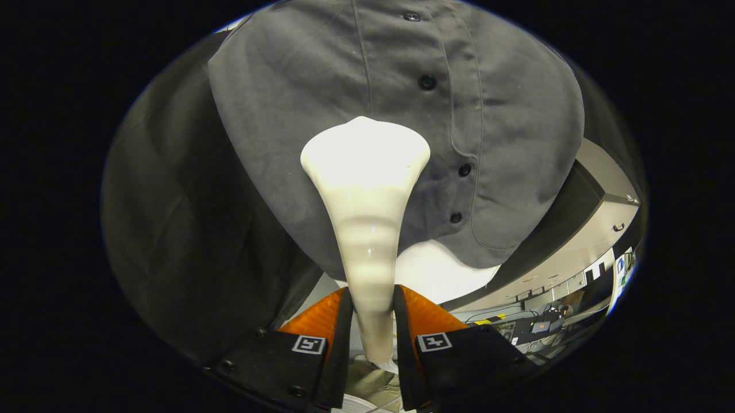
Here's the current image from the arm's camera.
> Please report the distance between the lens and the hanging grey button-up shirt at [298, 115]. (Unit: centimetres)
roughly 14.0 centimetres
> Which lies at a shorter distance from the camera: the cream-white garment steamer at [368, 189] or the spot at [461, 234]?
the cream-white garment steamer at [368, 189]
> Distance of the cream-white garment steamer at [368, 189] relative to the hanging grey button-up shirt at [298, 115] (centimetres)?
roughly 10.8 centimetres
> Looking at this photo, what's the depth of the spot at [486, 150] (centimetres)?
roughly 15.5 centimetres
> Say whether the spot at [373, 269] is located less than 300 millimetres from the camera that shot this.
yes
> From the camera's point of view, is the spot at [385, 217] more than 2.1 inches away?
yes
